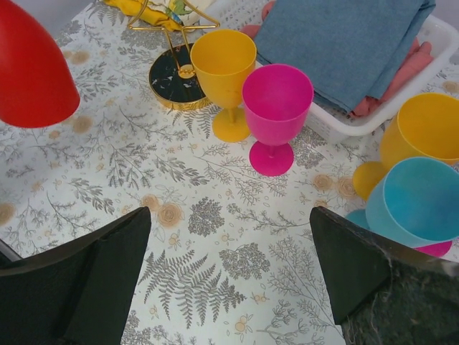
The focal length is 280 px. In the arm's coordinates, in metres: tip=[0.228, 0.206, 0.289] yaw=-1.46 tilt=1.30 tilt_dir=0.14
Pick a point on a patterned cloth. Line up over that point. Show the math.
Patterned cloth: at (241, 282)
Going straight down, the gripper lands at: (250, 269)
Gap right in the picture ≈ -0.014 m
Gap up in the picture ≈ -0.017 m
Picture right, in the arm's axes = (cos(yaw), sin(yaw)) = (cos(-1.46), sin(-1.46)) = (0.111, -0.994)
Picture up, in the arm's axes = (-sin(yaw), cos(yaw)) = (0.994, 0.111)
Move = gap right × picture right + gap up × picture up = -0.014 × (0.111, -0.994) + (-0.017) × (0.994, 0.111) = (-0.018, 0.012) m
Goal = tip + move = (0.228, 0.206) + (-0.018, 0.012) = (0.210, 0.218) m
Length of the move = √((-0.018)² + 0.012²) = 0.022 m
Lined up before moving (within 0.02 m)? 0.022 ≥ 0.02, so no
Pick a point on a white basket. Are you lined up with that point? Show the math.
White basket: at (333, 126)
Going straight down, the gripper lands at: (250, 269)
Gap right in the picture ≈ 0.117 m
Gap up in the picture ≈ 0.168 m
Picture right, in the arm's axes = (cos(yaw), sin(yaw)) = (cos(-1.46), sin(-1.46)) = (0.111, -0.994)
Picture up, in the arm's axes = (-sin(yaw), cos(yaw)) = (0.994, 0.111)
Move = gap right × picture right + gap up × picture up = 0.117 × (0.111, -0.994) + 0.168 × (0.994, 0.111) = (0.180, -0.098) m
Goal = tip + move = (0.228, 0.206) + (0.180, -0.098) = (0.408, 0.108) m
Length of the move = √(0.180² + (-0.098)²) = 0.205 m
Lined up (within 0.02 m)? 0.205 ≥ 0.02, so no
